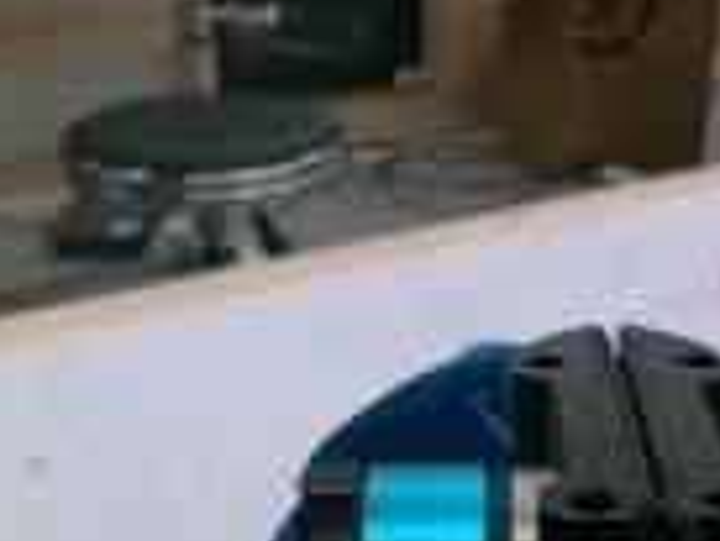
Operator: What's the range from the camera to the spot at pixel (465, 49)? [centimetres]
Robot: 300.3
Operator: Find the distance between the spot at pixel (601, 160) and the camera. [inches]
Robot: 107.7
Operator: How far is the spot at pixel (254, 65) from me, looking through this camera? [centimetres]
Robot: 278.1
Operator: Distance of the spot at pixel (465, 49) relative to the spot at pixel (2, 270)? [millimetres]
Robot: 1342
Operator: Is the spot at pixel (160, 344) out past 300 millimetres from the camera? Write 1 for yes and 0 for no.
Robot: 1
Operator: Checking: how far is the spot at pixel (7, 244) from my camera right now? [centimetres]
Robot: 236.9
